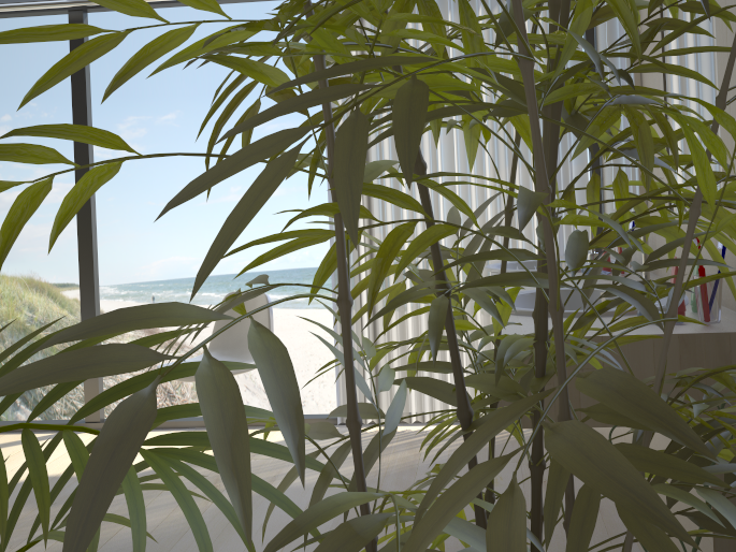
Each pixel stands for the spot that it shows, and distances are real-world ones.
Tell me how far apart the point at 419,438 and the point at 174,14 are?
11.7m

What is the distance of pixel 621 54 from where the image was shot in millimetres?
717

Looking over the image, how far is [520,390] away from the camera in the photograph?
79cm

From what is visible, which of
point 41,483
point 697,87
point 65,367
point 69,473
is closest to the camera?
point 65,367

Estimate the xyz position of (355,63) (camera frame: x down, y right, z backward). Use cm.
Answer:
(-12, -1, -53)

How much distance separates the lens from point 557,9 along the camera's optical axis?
766 millimetres

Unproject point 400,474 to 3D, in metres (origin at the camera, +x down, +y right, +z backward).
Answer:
(0.76, 0.13, -3.73)

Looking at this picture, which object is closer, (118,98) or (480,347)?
(480,347)

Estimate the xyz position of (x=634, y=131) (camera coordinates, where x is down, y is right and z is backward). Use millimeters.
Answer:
(-112, 207, -728)

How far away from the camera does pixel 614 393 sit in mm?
476

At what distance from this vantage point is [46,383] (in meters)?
0.51

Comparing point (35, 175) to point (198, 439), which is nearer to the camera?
point (198, 439)

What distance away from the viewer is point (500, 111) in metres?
0.70

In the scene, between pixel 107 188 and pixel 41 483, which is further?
pixel 107 188

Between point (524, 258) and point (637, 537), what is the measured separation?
21cm

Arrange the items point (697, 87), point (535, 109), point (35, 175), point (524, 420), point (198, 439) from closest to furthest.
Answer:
1. point (535, 109)
2. point (198, 439)
3. point (524, 420)
4. point (697, 87)
5. point (35, 175)

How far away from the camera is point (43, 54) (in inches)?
548

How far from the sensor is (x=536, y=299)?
0.81 meters

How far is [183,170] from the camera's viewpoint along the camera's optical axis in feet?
48.1

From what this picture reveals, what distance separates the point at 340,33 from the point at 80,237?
14.1 feet

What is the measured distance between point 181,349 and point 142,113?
145 inches

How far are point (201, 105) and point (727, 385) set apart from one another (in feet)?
47.4

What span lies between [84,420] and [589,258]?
266cm
